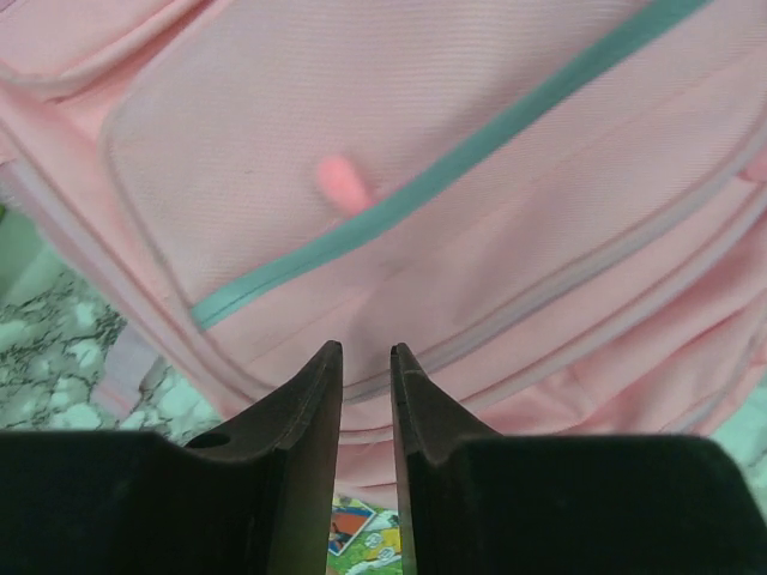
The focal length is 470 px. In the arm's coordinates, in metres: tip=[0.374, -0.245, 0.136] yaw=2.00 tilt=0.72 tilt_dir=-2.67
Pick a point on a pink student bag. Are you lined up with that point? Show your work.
Pink student bag: at (515, 188)
Spot straight below the gripper: (370, 338)
Offset right in the picture ≈ 0.050 m
Offset up in the picture ≈ 0.052 m
Picture right, in the arm's axes = (cos(yaw), sin(yaw)) = (cos(2.00), sin(2.00)) = (-0.416, 0.909)
Picture up, in the arm's axes = (-sin(yaw), cos(yaw)) = (-0.909, -0.416)
Move = offset right × picture right + offset up × picture up = 0.050 × (-0.416, 0.909) + 0.052 × (-0.909, -0.416) = (-0.068, 0.024) m
Target = tip + move = (0.374, -0.245) + (-0.068, 0.024) = (0.306, -0.221) m
Distance to move = √((-0.068)² + 0.024²) = 0.072 m
Lined up (within 0.02 m)? 0.072 ≥ 0.02, so no
